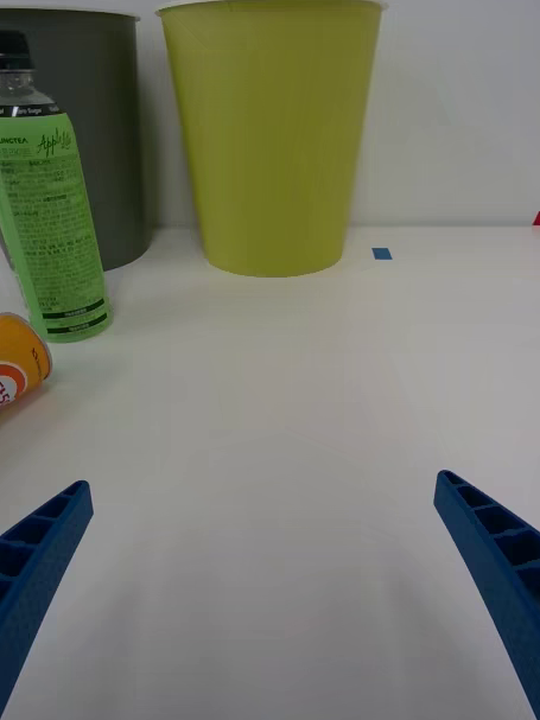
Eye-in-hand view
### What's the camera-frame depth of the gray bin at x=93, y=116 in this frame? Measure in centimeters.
41.6 centimeters

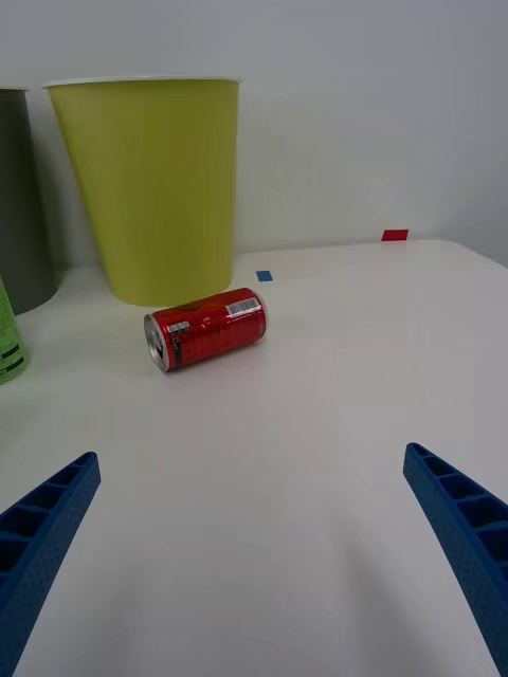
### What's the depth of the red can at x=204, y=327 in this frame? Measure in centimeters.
35.8 centimeters

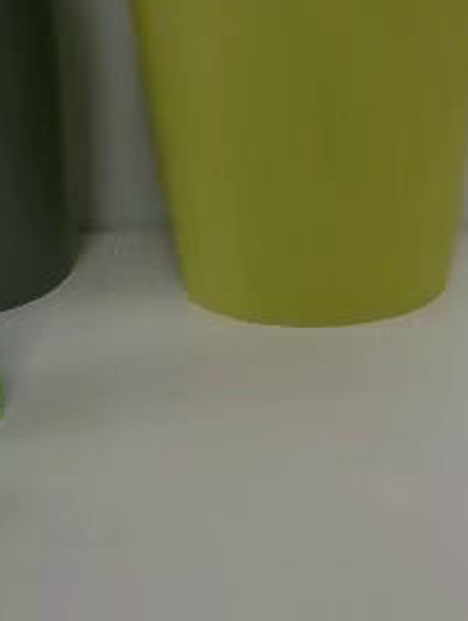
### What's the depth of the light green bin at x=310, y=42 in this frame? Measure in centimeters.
42.4 centimeters

